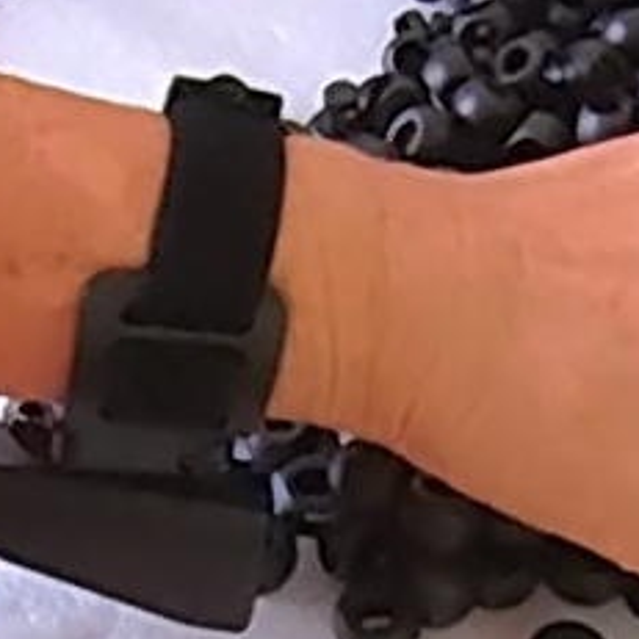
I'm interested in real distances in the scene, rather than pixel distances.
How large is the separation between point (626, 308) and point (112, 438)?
0.097m

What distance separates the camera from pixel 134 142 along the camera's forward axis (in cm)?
28.2

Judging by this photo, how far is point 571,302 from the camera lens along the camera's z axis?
28.4 cm

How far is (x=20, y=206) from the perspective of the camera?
0.268 metres

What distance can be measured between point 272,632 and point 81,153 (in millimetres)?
120

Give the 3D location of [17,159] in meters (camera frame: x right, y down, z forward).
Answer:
(-0.051, -0.027, 0.270)

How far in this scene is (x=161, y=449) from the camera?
304mm

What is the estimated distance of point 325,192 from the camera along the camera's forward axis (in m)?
0.286

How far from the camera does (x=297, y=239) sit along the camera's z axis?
280mm

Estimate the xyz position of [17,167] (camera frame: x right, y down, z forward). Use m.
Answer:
(-0.051, -0.026, 0.270)

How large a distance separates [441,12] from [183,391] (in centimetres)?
21.0

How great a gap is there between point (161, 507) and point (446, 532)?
0.061 meters

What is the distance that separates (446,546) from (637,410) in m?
0.068

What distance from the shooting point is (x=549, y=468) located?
11.28 inches

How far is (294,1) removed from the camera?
1.551 feet

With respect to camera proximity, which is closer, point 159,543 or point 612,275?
point 612,275

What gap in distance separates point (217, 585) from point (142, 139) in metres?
0.092

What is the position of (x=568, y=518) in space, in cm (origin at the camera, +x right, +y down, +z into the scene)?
(4.4, 3.5, 29.1)

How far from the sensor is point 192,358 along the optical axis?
0.275 m
